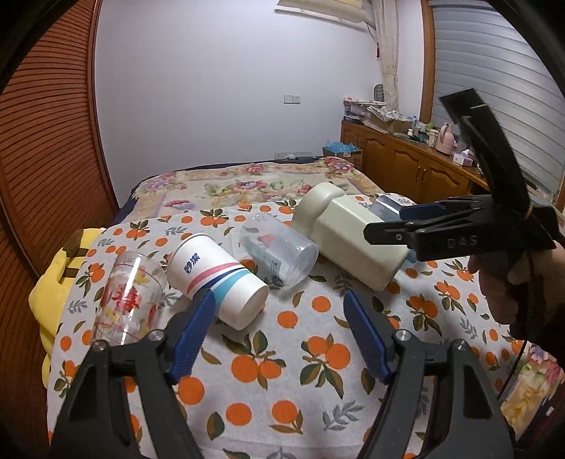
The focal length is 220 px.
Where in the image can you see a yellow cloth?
(53, 282)

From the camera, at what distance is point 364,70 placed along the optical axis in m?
1.744

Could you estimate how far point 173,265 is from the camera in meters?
0.186

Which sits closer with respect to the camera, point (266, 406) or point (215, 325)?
point (266, 406)

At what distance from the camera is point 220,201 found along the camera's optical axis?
0.961 metres

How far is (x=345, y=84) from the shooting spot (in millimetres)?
1833

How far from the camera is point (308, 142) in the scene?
7.094ft

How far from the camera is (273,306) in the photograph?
22.2 cm

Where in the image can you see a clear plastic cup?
[278,250]

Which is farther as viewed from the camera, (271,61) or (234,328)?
(271,61)

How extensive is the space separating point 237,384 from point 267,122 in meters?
2.158

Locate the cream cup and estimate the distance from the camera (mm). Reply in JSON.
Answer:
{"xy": [349, 236], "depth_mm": 224}

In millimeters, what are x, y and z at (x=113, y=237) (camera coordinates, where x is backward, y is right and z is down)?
(-298, -293, 4)

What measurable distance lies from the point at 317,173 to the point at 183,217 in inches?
41.87

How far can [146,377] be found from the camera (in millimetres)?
50

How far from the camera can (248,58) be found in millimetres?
1470

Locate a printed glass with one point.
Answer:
(123, 300)

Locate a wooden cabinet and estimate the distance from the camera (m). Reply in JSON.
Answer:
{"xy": [417, 173], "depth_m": 1.326}

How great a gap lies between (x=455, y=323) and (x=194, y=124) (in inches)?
85.33

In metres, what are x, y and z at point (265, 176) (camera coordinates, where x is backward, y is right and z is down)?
(-1.204, -0.087, -0.330)

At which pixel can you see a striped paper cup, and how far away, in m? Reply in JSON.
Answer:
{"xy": [215, 282], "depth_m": 0.176}

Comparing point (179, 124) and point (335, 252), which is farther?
point (179, 124)

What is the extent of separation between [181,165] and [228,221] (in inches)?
75.77
